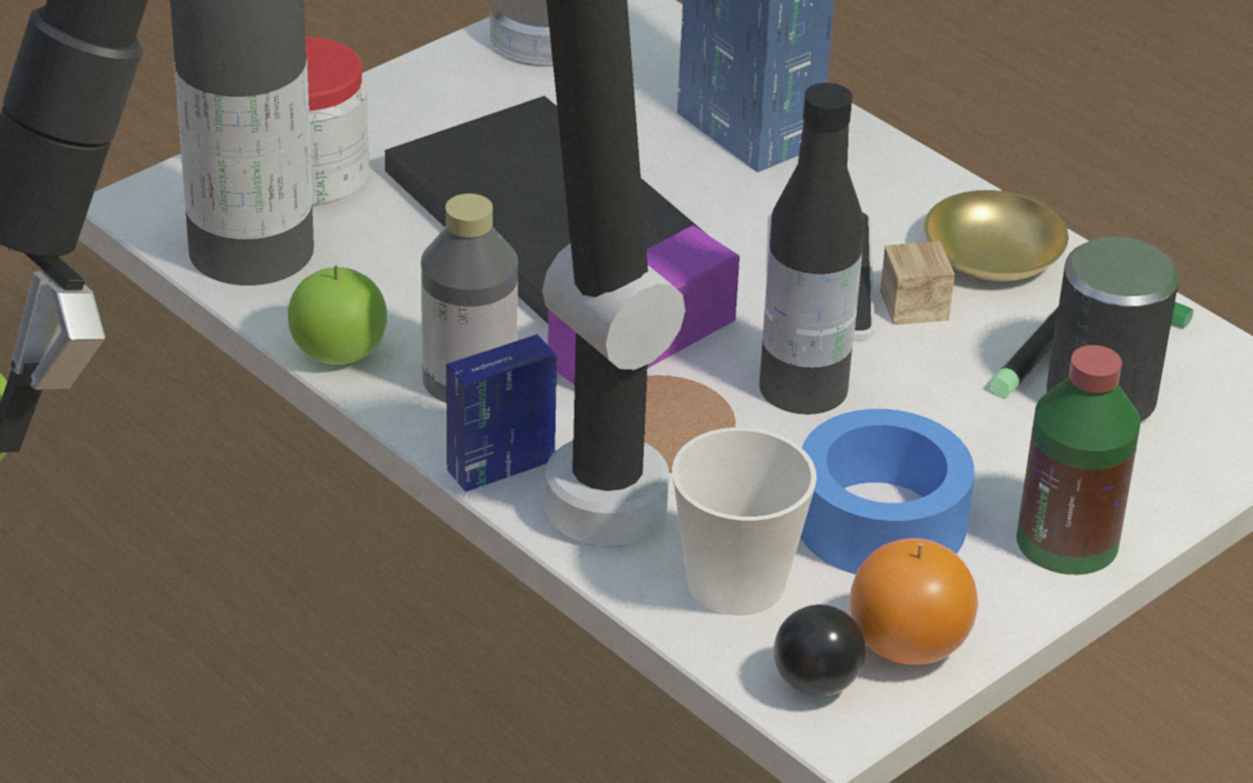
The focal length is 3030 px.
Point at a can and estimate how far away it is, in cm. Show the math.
Pixel: (1117, 312)
Endpoints: (1057, 316), (1169, 336)
Apparent size = sqrt((1169 - 1057)^2 + (336 - 316)^2) = 114 px
Actual size: about 7.3 cm
Distance from the camera = focal length * actual size / apparent size = 3030 * 7.3 / 114 = 194.0 cm
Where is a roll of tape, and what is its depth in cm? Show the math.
Pixel: (890, 460)
Endpoints: (814, 490), (972, 492)
Apparent size = sqrt((972 - 814)^2 + (492 - 490)^2) = 158 px
Actual size: about 9.8 cm
Distance from the camera = focal length * actual size / apparent size = 3030 * 9.8 / 158 = 187.9 cm
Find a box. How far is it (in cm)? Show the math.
Pixel: (500, 412)
Endpoints: (447, 413), (555, 412)
Apparent size = sqrt((555 - 447)^2 + (413 - 412)^2) = 108 px
Actual size: about 7.2 cm
Distance from the camera = focal length * actual size / apparent size = 3030 * 7.2 / 108 = 202.0 cm
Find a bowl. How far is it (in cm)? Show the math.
Pixel: (997, 234)
Endpoints: (926, 235), (1068, 235)
Apparent size = 1068 - 926 = 142 px
Actual size: about 10.0 cm
Distance from the camera = focal length * actual size / apparent size = 3030 * 10.0 / 142 = 213.4 cm
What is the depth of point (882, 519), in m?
1.846
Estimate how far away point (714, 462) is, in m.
1.853
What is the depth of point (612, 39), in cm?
166.3
